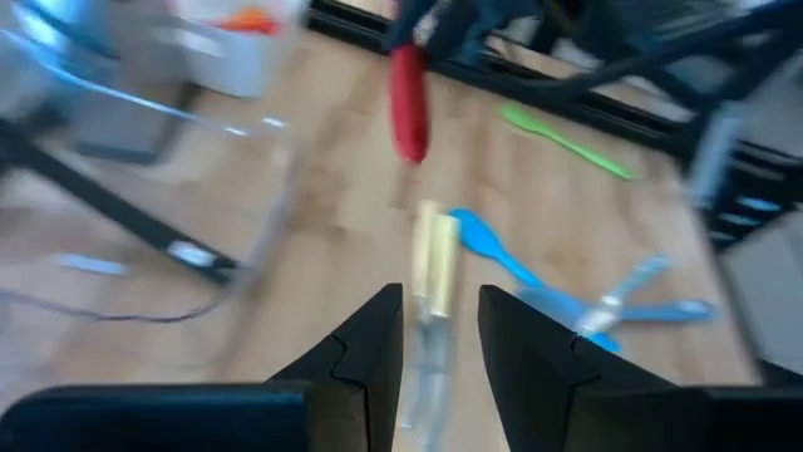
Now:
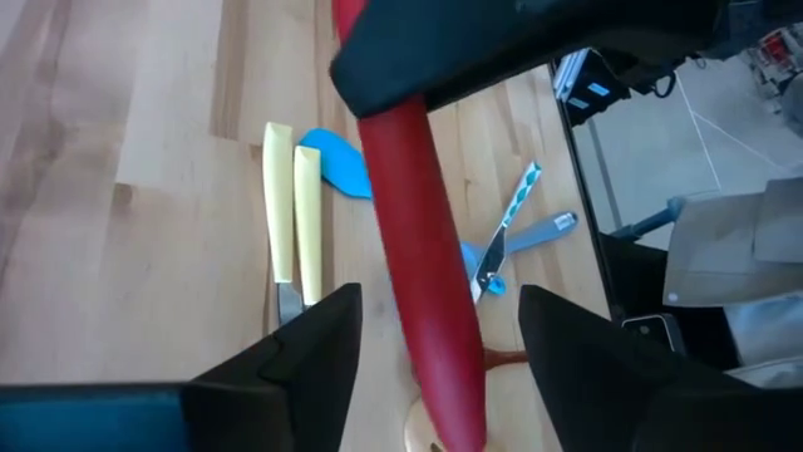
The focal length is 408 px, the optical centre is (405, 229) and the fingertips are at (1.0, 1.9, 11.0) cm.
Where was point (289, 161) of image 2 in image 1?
[432, 223]
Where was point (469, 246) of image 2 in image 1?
[574, 299]
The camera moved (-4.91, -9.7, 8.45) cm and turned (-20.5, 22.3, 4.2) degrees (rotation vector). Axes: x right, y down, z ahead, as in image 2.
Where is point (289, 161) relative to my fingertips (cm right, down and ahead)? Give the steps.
Same point in image 1: (432, 223)
Lens distortion: small
With the camera's turn undone = (432, 223) rotated by (20.5, -22.3, -4.2) degrees = (256, 67)
Parallax in y = 67 - 161 = -94 px
Pixels from centre = 67 - 229 = -162 px
Depth = (focal length · move down - pixels from centre · move ahead) / parallax = (408 · (-9.7) - (-162) · 8.45) / (-94) = (-3957.6 - (-1368.9)) / (-94) = -2588.7 / (-94) = 27.5 cm
Right of the camera = (x - centre x) · depth / focal length = (289 - 405) · 27.5 / 408 = -7.8 cm
Down from the camera = (y - centre y) · depth / focal length = (161 - 229) · 27.5 / 408 = -4.6 cm
From the fingertips = (right, down, depth) - fingertips = (-7.8, -4.6, 27.5) - (1.0, 1.9, 11.0) = (-8.8, -6.5, 16.5) cm
Between the fingers? no
